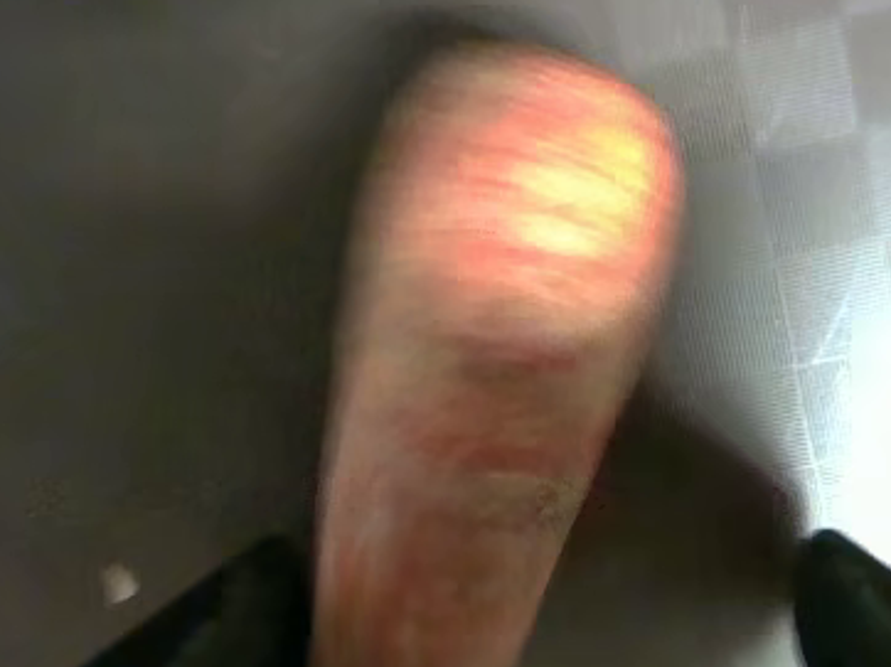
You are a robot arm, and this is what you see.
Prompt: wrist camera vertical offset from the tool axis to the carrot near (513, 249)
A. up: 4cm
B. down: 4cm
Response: A

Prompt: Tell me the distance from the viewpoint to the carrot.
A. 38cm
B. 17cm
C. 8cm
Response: C

